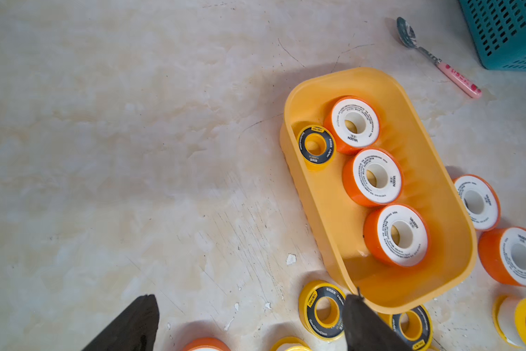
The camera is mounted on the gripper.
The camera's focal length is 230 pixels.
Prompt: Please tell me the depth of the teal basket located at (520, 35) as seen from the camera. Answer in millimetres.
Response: 345 millimetres

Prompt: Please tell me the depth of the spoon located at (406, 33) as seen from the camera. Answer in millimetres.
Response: 385 millimetres

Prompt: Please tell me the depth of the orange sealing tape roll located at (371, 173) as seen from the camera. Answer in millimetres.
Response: 318 millimetres

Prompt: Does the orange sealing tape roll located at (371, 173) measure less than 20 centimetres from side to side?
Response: yes

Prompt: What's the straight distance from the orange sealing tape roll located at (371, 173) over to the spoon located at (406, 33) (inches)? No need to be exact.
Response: 10 inches

